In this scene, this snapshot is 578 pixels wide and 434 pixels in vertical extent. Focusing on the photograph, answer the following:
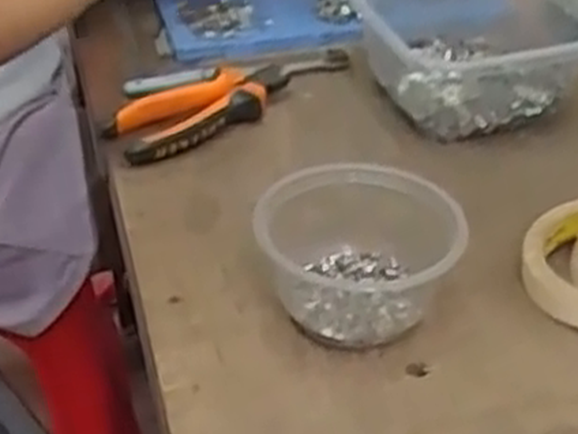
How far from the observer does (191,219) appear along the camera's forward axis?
62.8 centimetres

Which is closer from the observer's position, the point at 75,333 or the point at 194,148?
the point at 194,148

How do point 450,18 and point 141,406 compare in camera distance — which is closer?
point 450,18

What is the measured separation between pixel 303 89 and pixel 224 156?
0.106 metres

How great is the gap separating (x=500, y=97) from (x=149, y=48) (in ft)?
1.024

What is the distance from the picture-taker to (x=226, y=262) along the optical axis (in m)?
0.612

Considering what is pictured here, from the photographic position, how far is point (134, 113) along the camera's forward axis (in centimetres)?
70.6

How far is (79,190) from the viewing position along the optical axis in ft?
3.069

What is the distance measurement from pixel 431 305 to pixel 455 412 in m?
0.075

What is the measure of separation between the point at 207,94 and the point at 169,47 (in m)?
0.130

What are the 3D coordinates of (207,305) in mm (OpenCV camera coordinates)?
(-48, 52, 575)

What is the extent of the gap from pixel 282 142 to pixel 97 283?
2.861ft

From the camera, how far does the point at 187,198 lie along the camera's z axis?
2.115 ft

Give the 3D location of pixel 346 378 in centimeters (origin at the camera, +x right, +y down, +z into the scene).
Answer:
(3.2, 8.8, 52.6)

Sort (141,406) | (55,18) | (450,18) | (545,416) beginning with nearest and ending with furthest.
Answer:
1. (545,416)
2. (55,18)
3. (450,18)
4. (141,406)

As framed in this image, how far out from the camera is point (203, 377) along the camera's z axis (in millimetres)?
521

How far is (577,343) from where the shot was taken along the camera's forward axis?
0.547 metres

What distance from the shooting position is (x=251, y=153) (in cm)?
67.6

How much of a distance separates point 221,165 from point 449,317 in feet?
0.658

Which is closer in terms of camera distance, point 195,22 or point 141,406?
point 195,22

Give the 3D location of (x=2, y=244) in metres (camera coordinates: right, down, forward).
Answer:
(-0.269, 0.027, 0.923)

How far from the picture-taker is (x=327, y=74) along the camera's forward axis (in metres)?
0.780

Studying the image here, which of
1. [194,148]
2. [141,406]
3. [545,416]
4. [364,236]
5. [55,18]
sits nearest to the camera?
[545,416]
